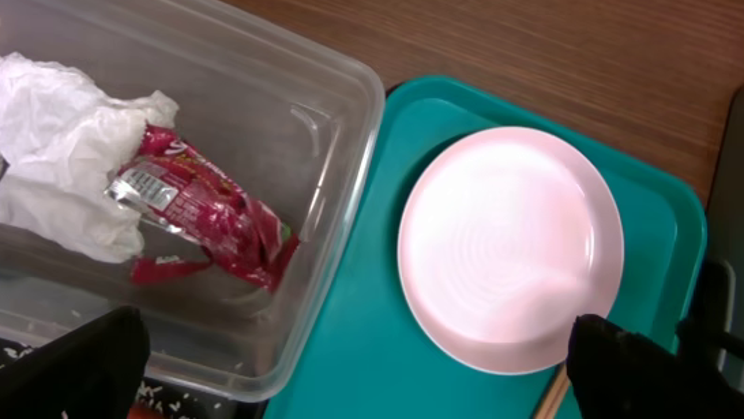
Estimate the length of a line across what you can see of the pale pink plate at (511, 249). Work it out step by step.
Actual size ~ 18.4 cm
Opposite edges: (428, 335), (590, 163)
Size in pixels = sqrt((590 - 428)**2 + (335 - 163)**2) = 236 px
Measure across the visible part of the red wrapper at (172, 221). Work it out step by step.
Actual size ~ 10.0 cm
Opposite edges: (118, 177), (243, 279)
Size in pixels = sqrt((243 - 118)**2 + (279 - 177)**2) = 161 px
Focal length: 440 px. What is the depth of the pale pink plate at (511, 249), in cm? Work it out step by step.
Distance = focal length * actual size / size in pixels = 440 * 18.4 / 236 = 34.3 cm
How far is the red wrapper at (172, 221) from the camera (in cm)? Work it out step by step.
Distance = focal length * actual size / size in pixels = 440 * 10.0 / 161 = 27.3 cm
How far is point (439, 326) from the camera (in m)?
0.336
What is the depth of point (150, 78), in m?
0.312
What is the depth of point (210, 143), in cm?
31.9
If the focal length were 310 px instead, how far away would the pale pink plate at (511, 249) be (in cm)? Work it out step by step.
Distance = focal length * actual size / size in pixels = 310 * 18.4 / 236 = 24.2 cm
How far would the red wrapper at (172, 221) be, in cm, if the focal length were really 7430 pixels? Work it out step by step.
Distance = focal length * actual size / size in pixels = 7430 * 10.0 / 161 = 461.5 cm
